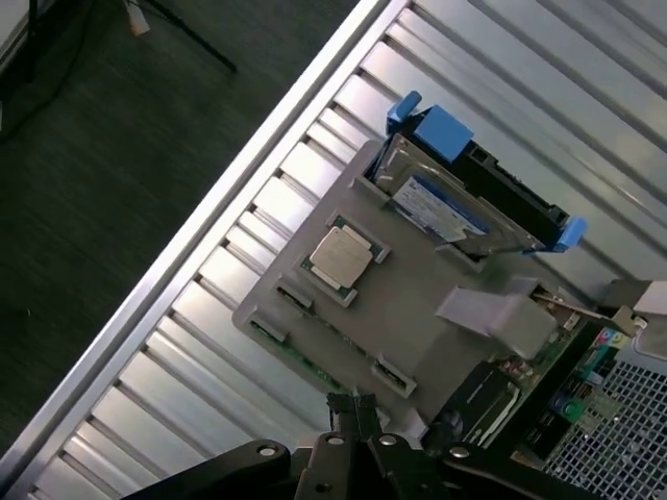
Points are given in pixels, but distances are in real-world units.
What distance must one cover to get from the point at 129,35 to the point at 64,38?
207 millimetres

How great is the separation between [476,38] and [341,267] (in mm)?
251

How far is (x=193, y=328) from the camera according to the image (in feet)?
1.223

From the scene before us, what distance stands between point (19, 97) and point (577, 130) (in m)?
1.534

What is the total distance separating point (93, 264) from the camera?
3.984 ft

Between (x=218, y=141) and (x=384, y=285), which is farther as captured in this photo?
(x=218, y=141)

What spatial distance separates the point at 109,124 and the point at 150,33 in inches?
12.27

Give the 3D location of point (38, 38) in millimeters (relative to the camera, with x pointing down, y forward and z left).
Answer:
(-678, 1269, 921)

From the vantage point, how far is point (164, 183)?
122.9 cm

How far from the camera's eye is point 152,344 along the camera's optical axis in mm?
369

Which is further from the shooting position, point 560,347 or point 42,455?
point 42,455

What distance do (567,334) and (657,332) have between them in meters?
0.076

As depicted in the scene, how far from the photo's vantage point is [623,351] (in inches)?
12.47

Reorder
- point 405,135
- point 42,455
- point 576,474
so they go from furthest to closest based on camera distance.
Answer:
point 42,455 > point 576,474 > point 405,135

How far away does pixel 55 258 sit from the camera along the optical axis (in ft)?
3.995

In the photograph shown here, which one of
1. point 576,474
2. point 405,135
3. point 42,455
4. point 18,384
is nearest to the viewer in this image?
point 405,135

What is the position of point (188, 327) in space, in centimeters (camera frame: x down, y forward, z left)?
(6.6, 37.3, 13.2)

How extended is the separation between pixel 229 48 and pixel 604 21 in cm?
113.0

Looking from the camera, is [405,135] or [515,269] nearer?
[405,135]

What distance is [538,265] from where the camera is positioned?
0.373 metres

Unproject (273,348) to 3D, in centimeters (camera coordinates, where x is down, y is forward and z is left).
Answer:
(8.2, 36.1, 5.2)

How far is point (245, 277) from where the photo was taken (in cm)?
37.1

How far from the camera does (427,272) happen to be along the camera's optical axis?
1.195 feet
